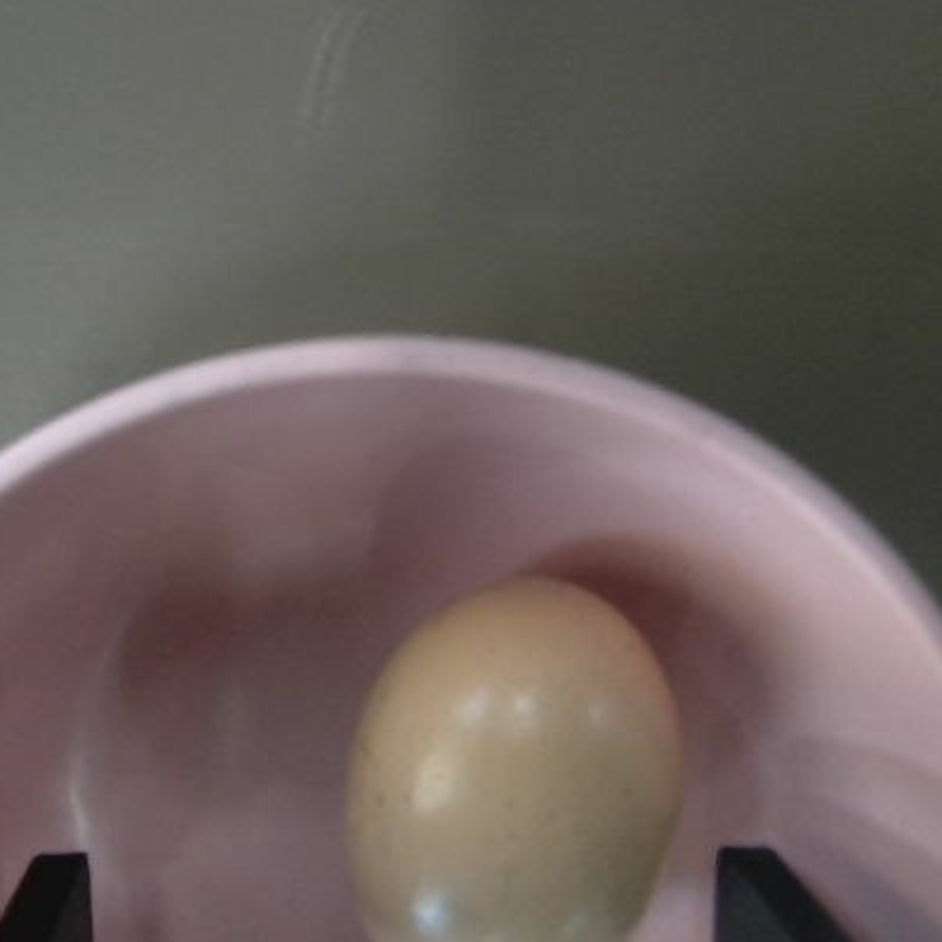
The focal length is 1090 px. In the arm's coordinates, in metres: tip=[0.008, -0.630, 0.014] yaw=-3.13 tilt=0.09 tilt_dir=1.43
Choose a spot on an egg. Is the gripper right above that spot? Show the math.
Egg: at (519, 747)
Where the gripper would land: (396, 882)
Gap right in the image ≈ 0.013 m
Gap up in the image ≈ 0.033 m
Image right, in the arm's axes = (cos(yaw), sin(yaw)) = (cos(-3.13), sin(-3.13)) = (-1.000, -0.012)
Image up, in the arm's axes = (-sin(yaw), cos(yaw)) = (0.012, -1.000)
Move = gap right · image right + gap up · image up = 0.013 · (-1.000, -0.012) + 0.033 · (0.012, -1.000) = (-0.013, -0.033) m
Target = tip + move = (0.008, -0.630) + (-0.013, -0.033) = (-0.005, -0.663) m
Distance to move = √((-0.013)² + (-0.033)²) = 0.035 m
Lined up (within 0.02 m)? 0.035 ≥ 0.02, so no
